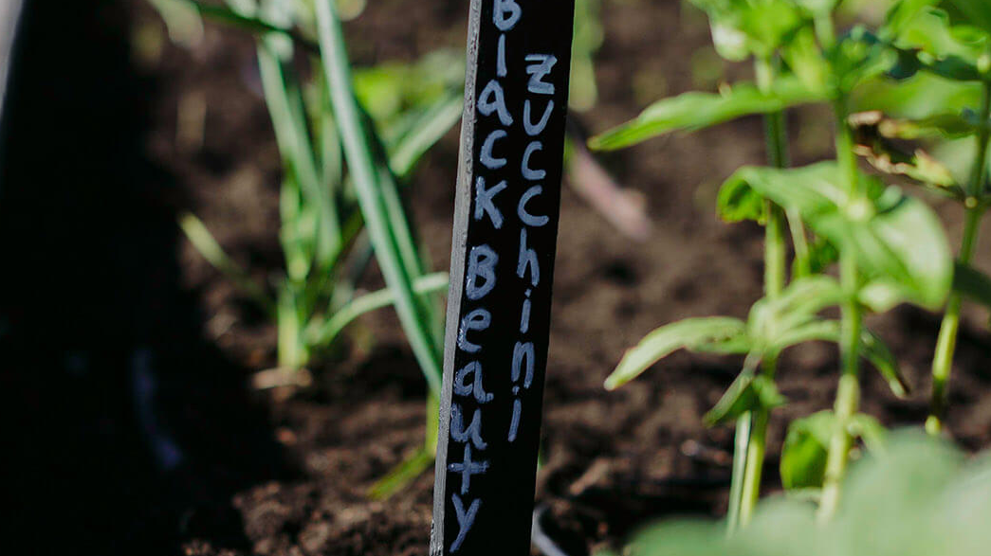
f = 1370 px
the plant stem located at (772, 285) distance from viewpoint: 25.3 inches
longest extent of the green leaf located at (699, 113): 3.8 inches
